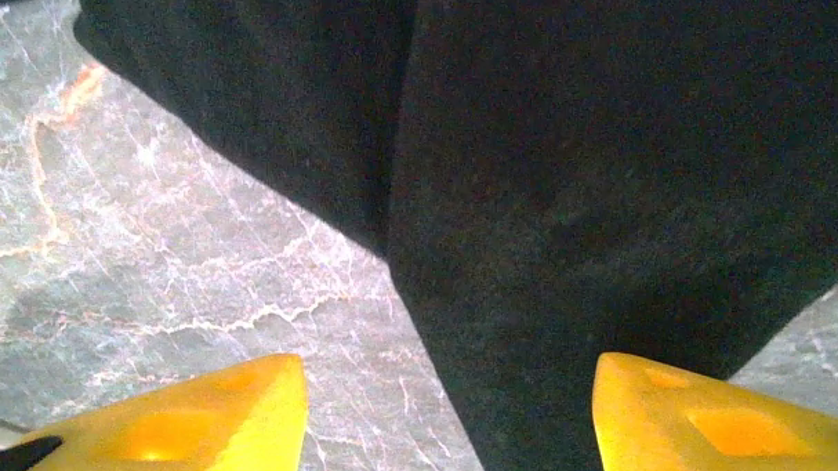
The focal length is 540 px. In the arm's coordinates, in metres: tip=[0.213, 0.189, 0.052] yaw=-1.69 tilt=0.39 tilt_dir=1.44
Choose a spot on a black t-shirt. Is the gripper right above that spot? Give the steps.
Black t-shirt: pixel (575, 82)
Where the gripper would land: (501, 280)
Gap right in the picture ≈ 0.011 m
Gap up in the picture ≈ 0.045 m
Picture right, in the arm's axes = (cos(yaw), sin(yaw)) = (cos(-1.69), sin(-1.69)) = (-0.119, -0.993)
Picture up, in the arm's axes = (-sin(yaw), cos(yaw)) = (0.993, -0.119)
Move = gap right × picture right + gap up × picture up = 0.011 × (-0.119, -0.993) + 0.045 × (0.993, -0.119) = (0.043, -0.016) m
New position = tip + move = (0.213, 0.189) + (0.043, -0.016) = (0.256, 0.173) m
Distance to move = √(0.043² + (-0.016)²) = 0.046 m
Lined up (within 0.02 m)? 0.046 ≥ 0.02, so no
